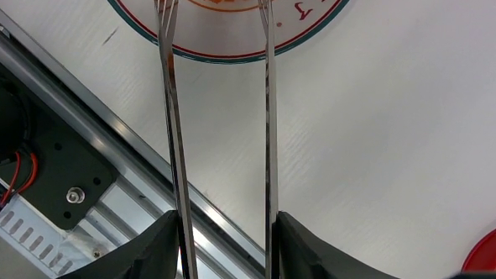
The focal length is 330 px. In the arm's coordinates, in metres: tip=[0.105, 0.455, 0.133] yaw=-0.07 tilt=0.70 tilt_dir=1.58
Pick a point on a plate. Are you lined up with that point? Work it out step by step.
Plate: at (222, 32)
Where the gripper would land if it went straight down: (238, 176)
Error right in the image ≈ -0.010 m
Error up in the image ≈ 0.107 m
Image right, in the arm's axes = (cos(yaw), sin(yaw)) = (cos(-0.07), sin(-0.07)) = (0.998, -0.070)
Image up, in the arm's axes = (-sin(yaw), cos(yaw)) = (0.070, 0.998)
Move = error right × image right + error up × image up = -0.010 × (0.998, -0.070) + 0.107 × (0.070, 0.998) = (-0.002, 0.107) m
Target = tip + move = (0.105, 0.455) + (-0.002, 0.107) = (0.103, 0.562) m
Length of the move = √((-0.002)² + 0.107²) = 0.107 m
Lined up (within 0.02 m)? 0.107 ≥ 0.02, so no
